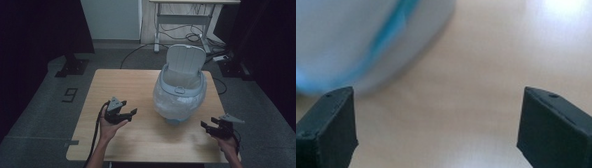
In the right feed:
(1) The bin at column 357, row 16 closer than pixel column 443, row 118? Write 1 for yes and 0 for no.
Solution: 1
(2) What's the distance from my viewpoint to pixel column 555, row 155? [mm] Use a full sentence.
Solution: Pixel column 555, row 155 has a depth from the camera of 79mm.
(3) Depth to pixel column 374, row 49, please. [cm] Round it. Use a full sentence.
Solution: The z-distance from the camera to pixel column 374, row 49 is 17cm.
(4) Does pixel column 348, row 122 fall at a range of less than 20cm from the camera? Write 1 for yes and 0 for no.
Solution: 1
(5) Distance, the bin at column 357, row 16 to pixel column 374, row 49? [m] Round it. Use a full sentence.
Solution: The segment joining the bin at column 357, row 16 and pixel column 374, row 49 has a length of 0.03m.
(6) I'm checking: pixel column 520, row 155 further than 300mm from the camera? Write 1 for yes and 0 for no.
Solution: 0
